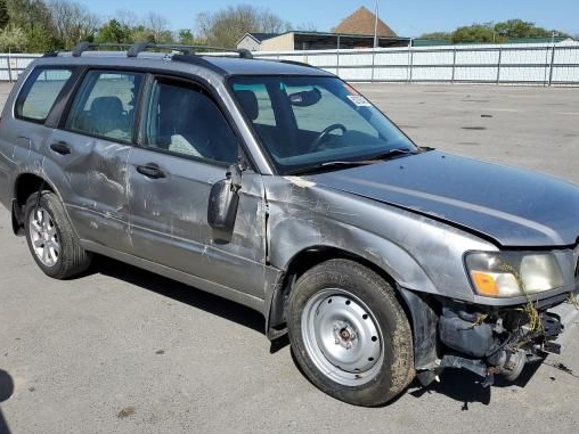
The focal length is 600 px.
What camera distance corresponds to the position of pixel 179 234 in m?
3.97

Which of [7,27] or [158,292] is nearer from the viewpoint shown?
[158,292]

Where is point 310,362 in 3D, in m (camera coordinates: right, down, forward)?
(0.12, 0.83, 3.45)

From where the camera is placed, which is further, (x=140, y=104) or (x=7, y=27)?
(x=7, y=27)

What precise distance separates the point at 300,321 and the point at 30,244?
306cm

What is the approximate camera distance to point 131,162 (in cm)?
420

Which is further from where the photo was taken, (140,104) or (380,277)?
(140,104)

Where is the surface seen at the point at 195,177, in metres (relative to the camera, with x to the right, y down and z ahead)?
(-0.59, -0.25, 3.81)

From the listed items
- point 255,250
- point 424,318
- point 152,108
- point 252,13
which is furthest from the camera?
point 252,13

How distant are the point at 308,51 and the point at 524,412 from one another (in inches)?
1551

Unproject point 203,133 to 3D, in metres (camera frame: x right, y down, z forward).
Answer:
(-0.56, -0.54, 3.92)

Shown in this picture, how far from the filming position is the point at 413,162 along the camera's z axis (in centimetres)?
399

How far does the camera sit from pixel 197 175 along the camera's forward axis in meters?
3.80

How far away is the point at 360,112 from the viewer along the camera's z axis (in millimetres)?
4566

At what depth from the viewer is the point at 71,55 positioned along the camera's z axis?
512 cm

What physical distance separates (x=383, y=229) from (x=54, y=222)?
3.13 metres

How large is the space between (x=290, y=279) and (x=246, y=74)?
1.45 meters

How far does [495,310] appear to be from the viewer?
9.27ft

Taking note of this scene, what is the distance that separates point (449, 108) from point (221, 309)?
17560 millimetres

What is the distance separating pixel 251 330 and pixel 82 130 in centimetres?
203

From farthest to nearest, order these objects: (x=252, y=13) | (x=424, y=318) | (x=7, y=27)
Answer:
(x=252, y=13)
(x=7, y=27)
(x=424, y=318)

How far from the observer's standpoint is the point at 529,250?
2.88 m

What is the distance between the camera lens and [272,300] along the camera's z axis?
11.5ft
